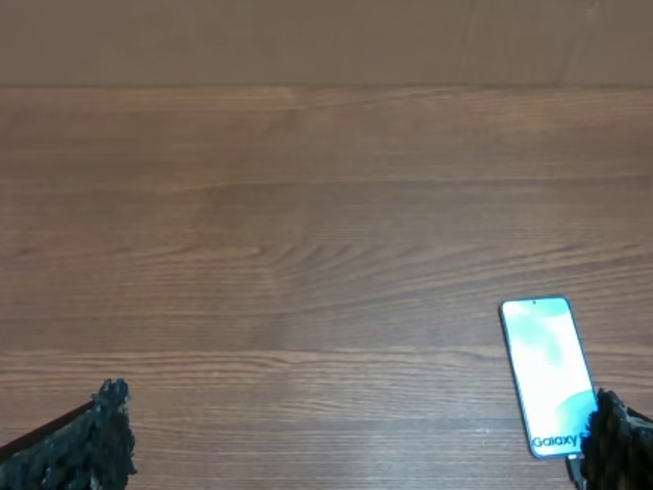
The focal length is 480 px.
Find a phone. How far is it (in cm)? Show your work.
Location: (546, 355)
Endpoints: (534, 298), (570, 453)
Apparent span = √((570 - 534)² + (453 - 298)²) = 159 px
Real span ≈ 15.6 cm
Depth = focal length × real span / apparent span = 480 × 15.6 / 159 = 47.1 cm
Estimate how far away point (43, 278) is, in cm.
53.0
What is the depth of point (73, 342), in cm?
49.7
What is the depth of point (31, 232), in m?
0.556
